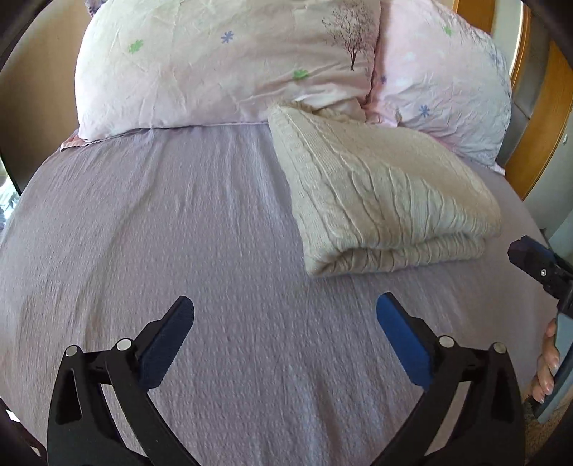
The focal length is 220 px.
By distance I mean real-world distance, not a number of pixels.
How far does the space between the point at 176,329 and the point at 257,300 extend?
6.3 centimetres

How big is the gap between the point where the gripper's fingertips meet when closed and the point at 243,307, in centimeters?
3.0

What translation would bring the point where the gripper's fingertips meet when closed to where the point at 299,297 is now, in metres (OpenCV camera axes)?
(0.009, 0.008, 0.013)

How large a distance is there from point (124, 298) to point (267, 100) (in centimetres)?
28.5

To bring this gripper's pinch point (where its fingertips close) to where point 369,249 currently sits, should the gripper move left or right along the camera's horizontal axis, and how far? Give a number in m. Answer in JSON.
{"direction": "right", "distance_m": 0.058}

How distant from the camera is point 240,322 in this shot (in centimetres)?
12.8

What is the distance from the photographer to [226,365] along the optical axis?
0.110 m

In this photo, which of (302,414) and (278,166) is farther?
(278,166)

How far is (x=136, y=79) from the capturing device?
0.633 ft

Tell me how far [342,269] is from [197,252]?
10.4 cm

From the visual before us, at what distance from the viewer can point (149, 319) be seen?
0.118 m

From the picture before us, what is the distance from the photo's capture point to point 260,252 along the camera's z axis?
16.2 cm

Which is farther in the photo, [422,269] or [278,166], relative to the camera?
[278,166]

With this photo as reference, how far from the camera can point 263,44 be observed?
210mm

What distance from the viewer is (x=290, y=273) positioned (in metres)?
0.154

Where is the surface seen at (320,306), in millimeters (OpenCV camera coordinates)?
(23, 49, 140)

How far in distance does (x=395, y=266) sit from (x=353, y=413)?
115mm

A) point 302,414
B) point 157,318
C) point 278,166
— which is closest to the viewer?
point 302,414

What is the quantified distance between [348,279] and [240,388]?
4.14 inches

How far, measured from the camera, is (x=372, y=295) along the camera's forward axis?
149mm

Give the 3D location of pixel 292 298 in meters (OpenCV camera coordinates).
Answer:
(0.005, 0.043, 0.143)

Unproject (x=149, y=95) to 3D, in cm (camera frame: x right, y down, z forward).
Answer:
(-18.4, -18.7, 21.5)

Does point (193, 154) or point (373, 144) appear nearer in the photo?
point (373, 144)

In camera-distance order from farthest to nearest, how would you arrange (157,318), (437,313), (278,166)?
1. (278,166)
2. (437,313)
3. (157,318)

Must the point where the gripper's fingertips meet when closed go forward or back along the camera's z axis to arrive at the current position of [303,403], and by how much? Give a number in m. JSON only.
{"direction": "back", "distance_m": 0.030}

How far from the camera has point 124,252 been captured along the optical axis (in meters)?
0.143

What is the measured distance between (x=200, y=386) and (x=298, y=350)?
0.210ft
